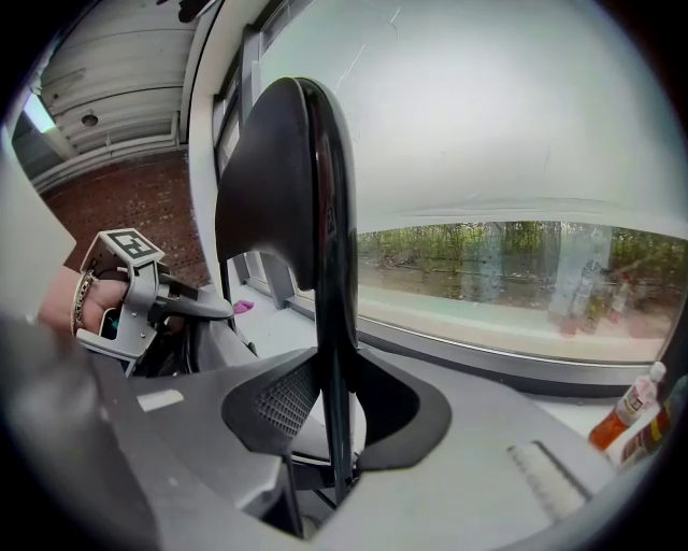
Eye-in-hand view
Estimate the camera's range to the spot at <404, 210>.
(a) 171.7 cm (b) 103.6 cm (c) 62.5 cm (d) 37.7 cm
(d)

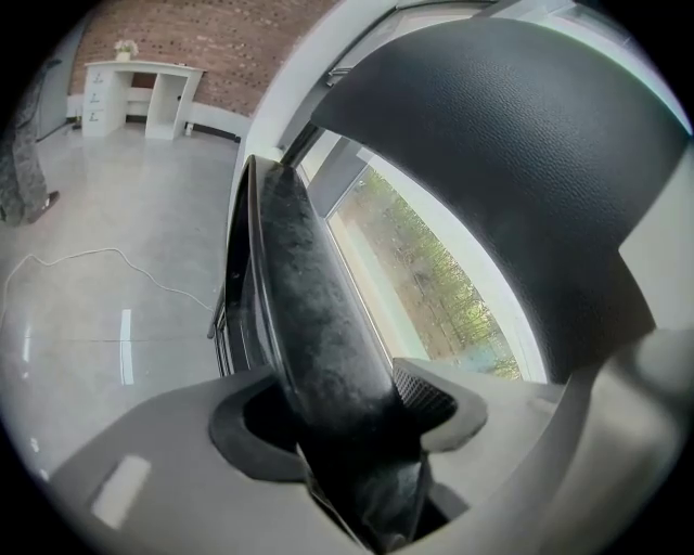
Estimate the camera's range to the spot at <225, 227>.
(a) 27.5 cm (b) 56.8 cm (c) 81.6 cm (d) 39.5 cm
(c)

